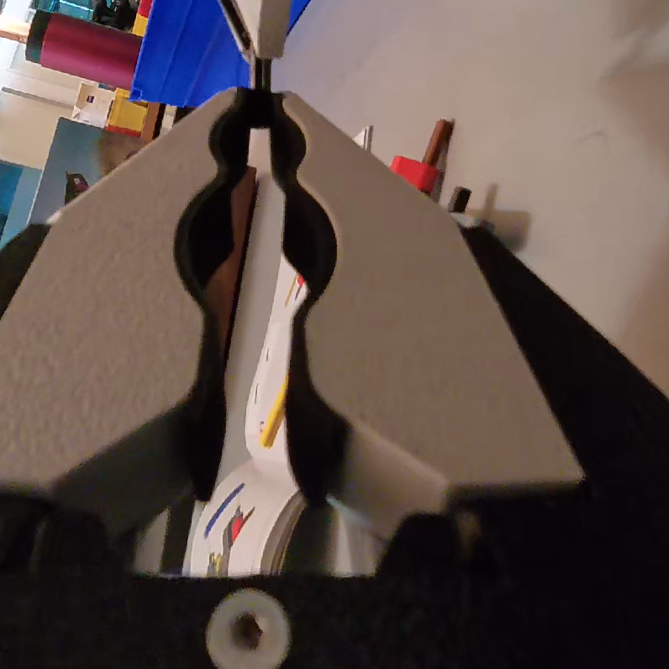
**Question:** Camera distance of point x=193, y=524?
**Answer:** Somewhere near 0.432 metres.

**Question:** What distance separates point x=70, y=362 from the camera?
**Answer:** The camera is 0.076 metres from point x=70, y=362.

**Question:** Estimate depth: point x=168, y=7.
**Answer:** Approximately 0.428 metres.

